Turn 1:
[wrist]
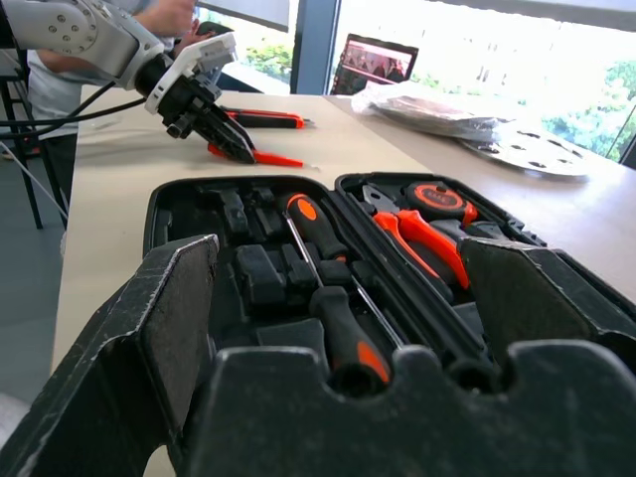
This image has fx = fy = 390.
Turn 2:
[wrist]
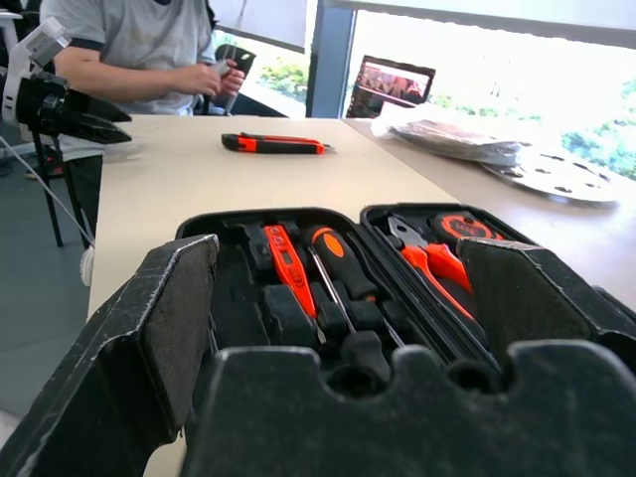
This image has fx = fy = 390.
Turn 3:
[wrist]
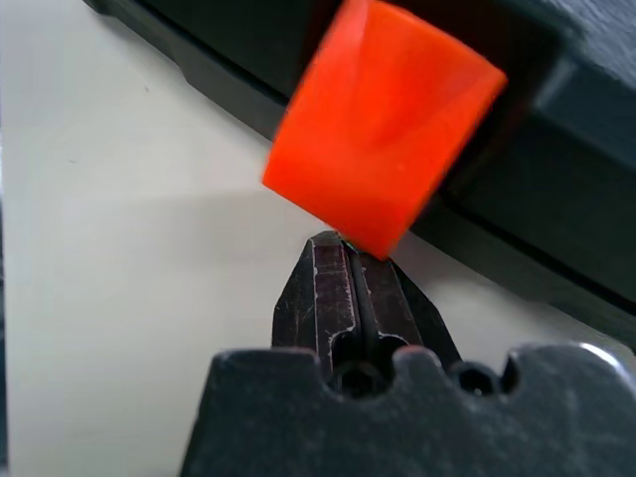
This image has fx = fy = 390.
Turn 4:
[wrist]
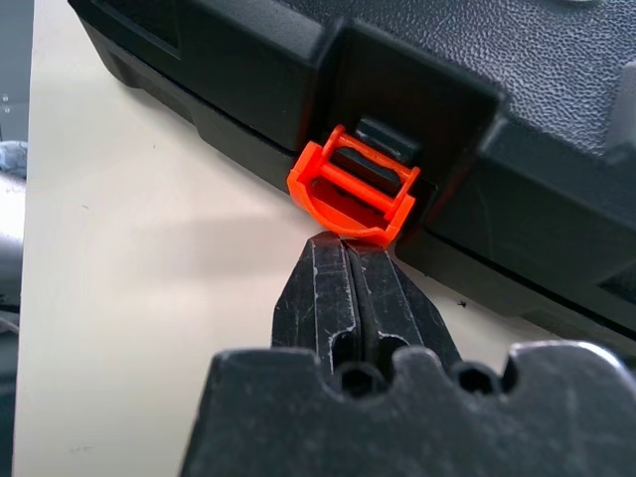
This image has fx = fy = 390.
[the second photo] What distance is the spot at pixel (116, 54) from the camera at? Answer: 90.0 cm or so.
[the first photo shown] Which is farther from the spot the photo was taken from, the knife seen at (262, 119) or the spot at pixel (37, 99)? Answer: The spot at pixel (37, 99).
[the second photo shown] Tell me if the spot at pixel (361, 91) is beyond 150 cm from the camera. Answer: No
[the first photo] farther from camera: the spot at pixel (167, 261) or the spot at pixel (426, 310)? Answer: The spot at pixel (426, 310) is further away.
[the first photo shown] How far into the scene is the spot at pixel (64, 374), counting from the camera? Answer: Its depth is about 5.5 cm.
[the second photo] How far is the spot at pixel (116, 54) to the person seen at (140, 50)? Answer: Roughly 5.1 cm in a straight line.
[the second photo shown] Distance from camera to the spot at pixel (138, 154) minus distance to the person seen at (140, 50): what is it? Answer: Looks like -44.6 cm.
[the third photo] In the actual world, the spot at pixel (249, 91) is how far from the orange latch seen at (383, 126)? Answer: Around 4.0 cm, point to point.
